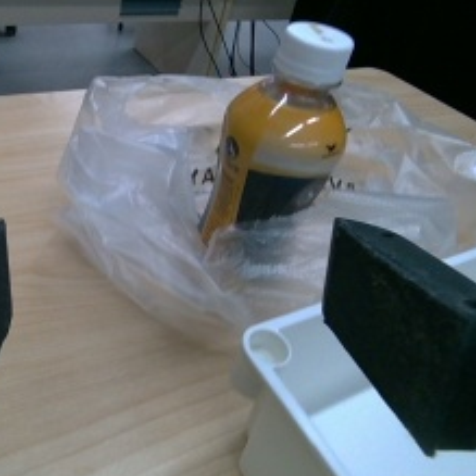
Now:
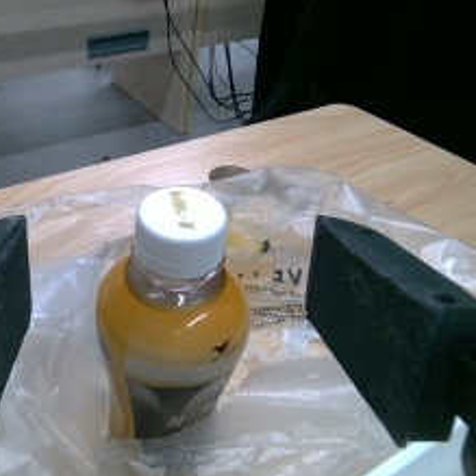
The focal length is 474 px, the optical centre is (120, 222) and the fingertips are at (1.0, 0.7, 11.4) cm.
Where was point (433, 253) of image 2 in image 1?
[465, 161]
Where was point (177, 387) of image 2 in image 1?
[292, 177]
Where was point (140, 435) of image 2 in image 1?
[246, 226]
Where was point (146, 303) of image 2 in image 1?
[279, 103]
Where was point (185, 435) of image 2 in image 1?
[288, 222]
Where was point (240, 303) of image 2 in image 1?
[342, 123]
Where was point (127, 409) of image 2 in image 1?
[238, 204]
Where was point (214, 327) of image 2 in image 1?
[327, 130]
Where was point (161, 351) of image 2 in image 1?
[287, 141]
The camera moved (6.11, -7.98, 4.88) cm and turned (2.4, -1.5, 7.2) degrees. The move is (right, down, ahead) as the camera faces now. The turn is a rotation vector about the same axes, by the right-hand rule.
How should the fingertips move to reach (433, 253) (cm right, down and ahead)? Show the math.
Same point in image 1: (465, 161)
Lens distortion: small
Corrected for the turn = (465, 161) rotated by (-2.4, 1.5, -7.2) degrees = (473, 136)
Parallax in y = 136 - 253 = -117 px
Pixels from centre = 136 - 222 = -86 px
Depth = (focal length * move down - pixels from centre * move ahead) / parallax = (474 * (-7.98) - (-86) * 4.88) / (-117) = (-3782.52 - (-419.68)) / (-117) = -3362.84 / (-117) = 28.7 cm
Right of the camera ~ 19.2 cm
Down from the camera ~ 1.9 cm
From the fingertips = (right, down, depth) - fingertips = (19.2, 1.9, 28.7) - (1.0, 0.7, 11.4) = (18.2, 1.2, 17.3) cm
If I closed now, would that point be between the fingertips? no
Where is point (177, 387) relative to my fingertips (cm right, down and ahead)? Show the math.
Same point in image 1: (292, 177)
Lens distortion: small
Corrected for the turn = (292, 177) rotated by (-2.4, 1.5, -7.2) degrees = (300, 175)
Parallax in y = 175 - 387 = -212 px
Pixels from centre = 175 - 222 = -47 px
Depth = (focal length * move down - pixels from centre * move ahead) / parallax = (474 * (-7.98) - (-47) * 4.88) / (-212) = (-3782.52 - (-229.36)) / (-212) = -3553.16 / (-212) = 16.8 cm
Right of the camera = (x - centre x) * depth / focal length = (177 - 120) * 16.8 / 474 = 2.0 cm
Down from the camera = (y - centre y) * depth / focal length = (387 - 222) * 16.8 / 474 = 5.8 cm
From the fingertips = (right, down, depth) - fingertips = (2.0, 5.8, 16.8) - (1.0, 0.7, 11.4) = (1.0, 5.1, 5.4) cm
If I closed now, would that point be between the fingertips? no
